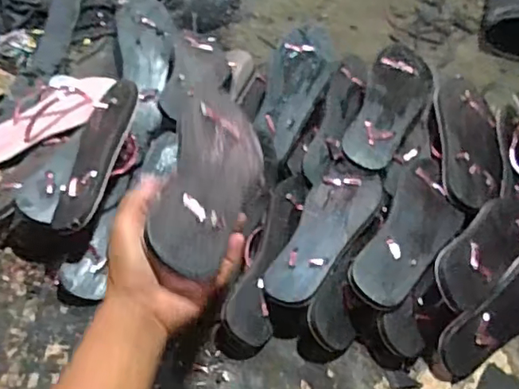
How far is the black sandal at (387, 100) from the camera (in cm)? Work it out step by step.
Edge pixels: (414, 52), (366, 169)
True size ≈ 18.3 cm
Apparent size = √((414 − 366)² + (169 − 52)²) = 126 px
Focal length ≈ 550 px
Distance = focal length × true size / apparent size = 550 × 18.3 / 126 = 79.9 cm
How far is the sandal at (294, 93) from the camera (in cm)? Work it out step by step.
Edge pixels: (322, 27), (268, 136)
True size ≈ 17.9 cm
Apparent size = √((322 − 268)² + (136 − 27)²) = 122 px
Distance = focal length × true size / apparent size = 550 × 17.9 / 122 = 80.7 cm
